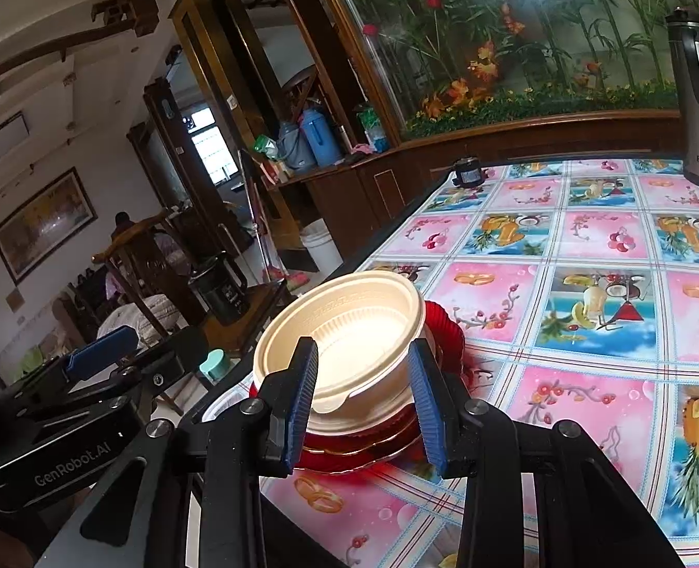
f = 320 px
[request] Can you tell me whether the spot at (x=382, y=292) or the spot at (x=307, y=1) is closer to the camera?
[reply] The spot at (x=382, y=292)
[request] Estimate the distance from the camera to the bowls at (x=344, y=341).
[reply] About 11.5 in
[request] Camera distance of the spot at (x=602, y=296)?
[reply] About 9.8 in
